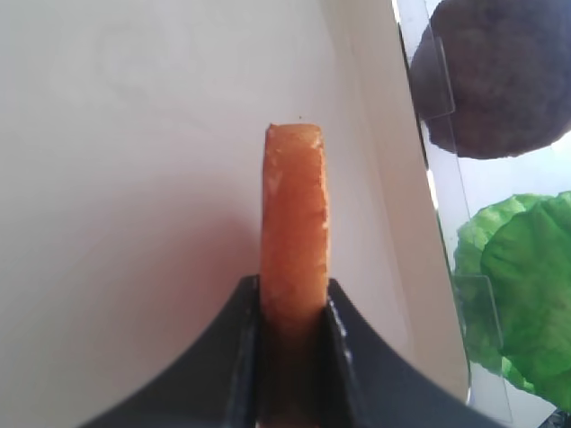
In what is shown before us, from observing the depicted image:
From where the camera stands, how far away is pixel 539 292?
23.8 cm

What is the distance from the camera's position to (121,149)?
0.156m

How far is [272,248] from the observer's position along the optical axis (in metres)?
0.095

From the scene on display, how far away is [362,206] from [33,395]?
0.490 feet

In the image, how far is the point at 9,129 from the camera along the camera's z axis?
0.455ft

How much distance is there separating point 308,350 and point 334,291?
0.73 inches

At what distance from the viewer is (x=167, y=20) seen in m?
0.166

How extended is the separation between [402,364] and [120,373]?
112mm

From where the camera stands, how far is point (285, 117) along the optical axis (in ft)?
0.630

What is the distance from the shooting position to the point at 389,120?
0.223m

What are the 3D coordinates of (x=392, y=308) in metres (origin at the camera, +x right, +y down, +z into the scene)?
(0.053, 0.047, 0.221)

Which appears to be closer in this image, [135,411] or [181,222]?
[135,411]

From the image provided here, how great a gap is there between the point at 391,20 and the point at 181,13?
0.350 ft

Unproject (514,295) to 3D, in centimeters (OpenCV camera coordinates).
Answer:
(12.6, 4.4, 24.6)

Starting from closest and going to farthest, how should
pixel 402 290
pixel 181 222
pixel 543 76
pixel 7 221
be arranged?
pixel 7 221
pixel 181 222
pixel 543 76
pixel 402 290

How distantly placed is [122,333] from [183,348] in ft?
0.077

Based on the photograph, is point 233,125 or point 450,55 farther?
point 450,55

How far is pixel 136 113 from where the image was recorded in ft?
0.522

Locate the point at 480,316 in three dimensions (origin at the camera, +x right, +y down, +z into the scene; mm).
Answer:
(111, 58, 255)

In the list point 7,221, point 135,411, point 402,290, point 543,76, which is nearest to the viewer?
point 135,411

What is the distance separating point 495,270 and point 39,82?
236 millimetres

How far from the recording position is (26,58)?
5.57 inches

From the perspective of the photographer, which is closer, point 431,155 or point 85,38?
point 85,38
